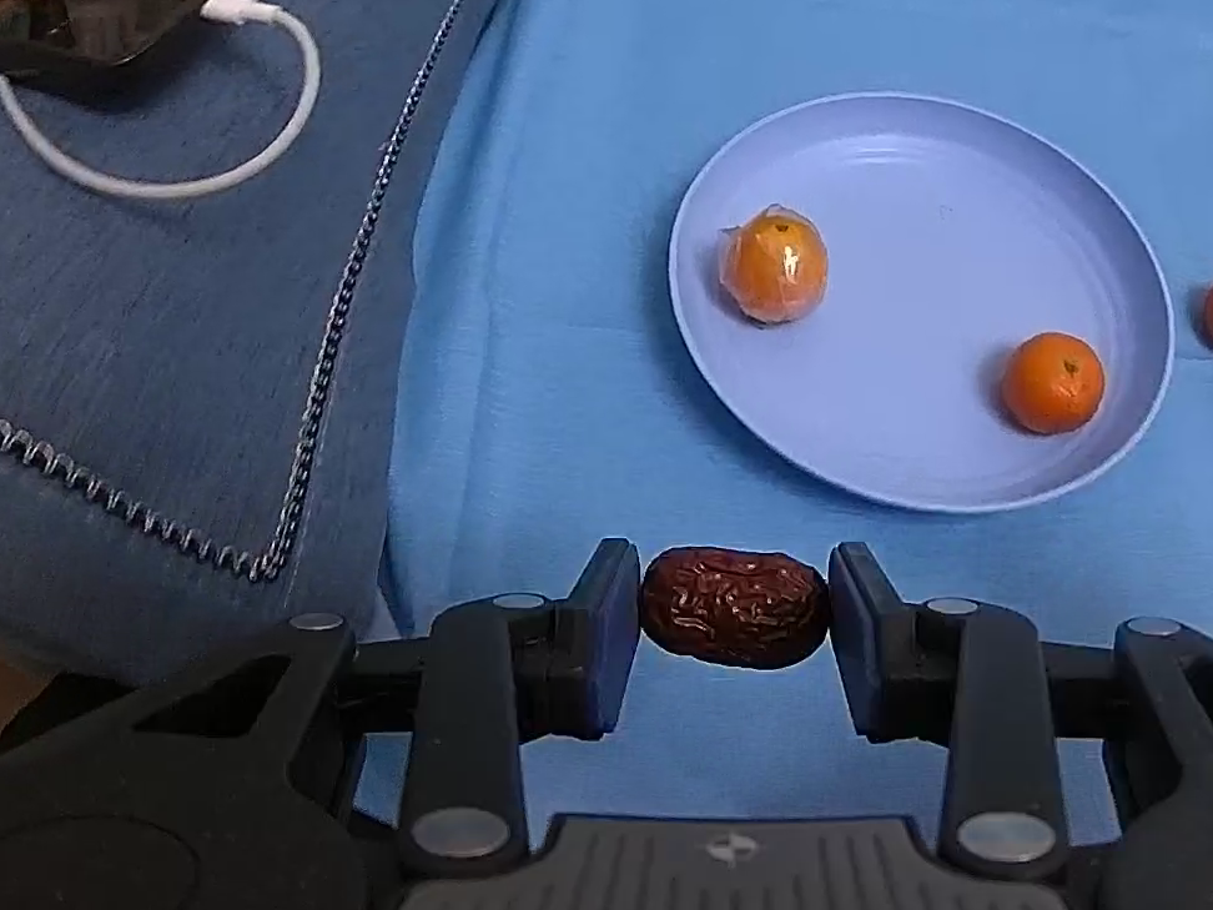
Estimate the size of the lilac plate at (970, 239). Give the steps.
Real size ≈ 19.9 cm
Edges: (683, 201), (1158, 404)
Apparent size = √((1158 - 683)² + (404 - 201)²) = 517 px
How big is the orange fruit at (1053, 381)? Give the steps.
Real size ≈ 3.7 cm
Edges: (1037, 432), (1069, 336)
Apparent size = √((1069 - 1037)² + (432 - 336)²) = 101 px
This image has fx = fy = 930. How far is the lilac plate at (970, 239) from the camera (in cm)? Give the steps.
Distance = focal length × real size / apparent size = 930 × 19.9 / 517 = 35.8 cm
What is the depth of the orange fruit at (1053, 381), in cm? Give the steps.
Distance = focal length × real size / apparent size = 930 × 3.7 / 101 = 34.1 cm
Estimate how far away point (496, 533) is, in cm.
29.8
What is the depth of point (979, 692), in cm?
8.3
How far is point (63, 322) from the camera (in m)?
0.183
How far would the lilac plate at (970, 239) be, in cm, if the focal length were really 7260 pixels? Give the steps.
Distance = focal length × real size / apparent size = 7260 × 19.9 / 517 = 279.4 cm
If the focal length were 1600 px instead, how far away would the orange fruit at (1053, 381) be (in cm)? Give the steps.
Distance = focal length × real size / apparent size = 1600 × 3.7 / 101 = 58.6 cm
